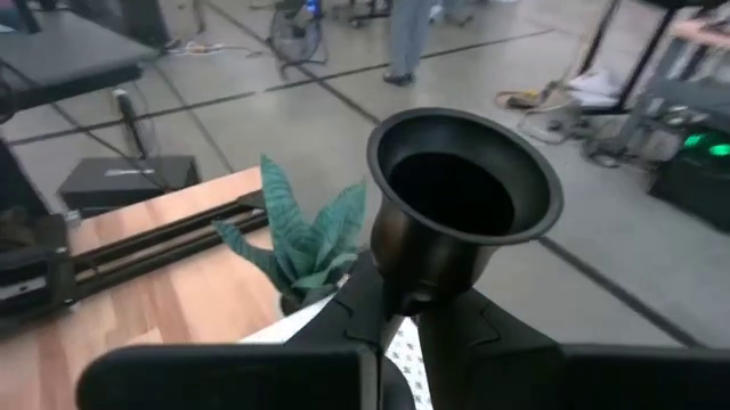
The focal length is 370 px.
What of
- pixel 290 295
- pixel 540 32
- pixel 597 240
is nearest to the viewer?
pixel 290 295

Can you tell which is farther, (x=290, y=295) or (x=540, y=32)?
(x=540, y=32)

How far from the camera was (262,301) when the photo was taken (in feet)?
1.795

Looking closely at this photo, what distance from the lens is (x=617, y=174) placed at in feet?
7.850

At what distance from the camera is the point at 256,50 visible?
3.598m

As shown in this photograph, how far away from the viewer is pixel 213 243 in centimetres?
61.9

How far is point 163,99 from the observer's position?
9.152ft

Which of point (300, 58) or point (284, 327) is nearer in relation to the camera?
point (284, 327)

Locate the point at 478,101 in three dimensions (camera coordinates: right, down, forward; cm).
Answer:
(94.4, -87.3, 308.0)

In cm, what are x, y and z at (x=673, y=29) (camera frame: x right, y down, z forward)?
(180.7, -104.2, 215.2)

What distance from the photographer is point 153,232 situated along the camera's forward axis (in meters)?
0.611

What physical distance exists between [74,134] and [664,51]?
3.780 metres

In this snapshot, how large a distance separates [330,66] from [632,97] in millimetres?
2494

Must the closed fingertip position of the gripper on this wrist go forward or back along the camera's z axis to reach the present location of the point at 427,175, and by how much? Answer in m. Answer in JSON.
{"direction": "back", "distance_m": 0.017}

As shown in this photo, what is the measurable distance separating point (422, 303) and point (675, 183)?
271.0 centimetres

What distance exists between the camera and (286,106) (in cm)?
282.8

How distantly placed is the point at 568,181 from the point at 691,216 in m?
0.675

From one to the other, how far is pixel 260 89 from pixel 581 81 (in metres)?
2.612

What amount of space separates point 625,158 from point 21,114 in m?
4.149

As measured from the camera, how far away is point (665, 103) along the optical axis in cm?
239.8

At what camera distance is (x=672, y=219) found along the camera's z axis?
6.861ft

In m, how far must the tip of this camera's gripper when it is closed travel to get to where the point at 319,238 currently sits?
0.306

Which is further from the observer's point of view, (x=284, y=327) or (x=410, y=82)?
(x=410, y=82)

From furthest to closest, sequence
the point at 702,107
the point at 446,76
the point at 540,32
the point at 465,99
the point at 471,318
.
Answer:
the point at 540,32 > the point at 446,76 > the point at 465,99 > the point at 702,107 > the point at 471,318

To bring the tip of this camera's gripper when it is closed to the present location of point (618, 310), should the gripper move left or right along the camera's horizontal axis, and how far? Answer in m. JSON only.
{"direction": "right", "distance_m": 1.091}

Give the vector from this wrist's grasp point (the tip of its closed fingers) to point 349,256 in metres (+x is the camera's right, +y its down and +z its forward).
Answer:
(-0.028, 0.037, 0.299)

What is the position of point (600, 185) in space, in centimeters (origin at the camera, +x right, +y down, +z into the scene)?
(146.7, -13.4, 229.2)
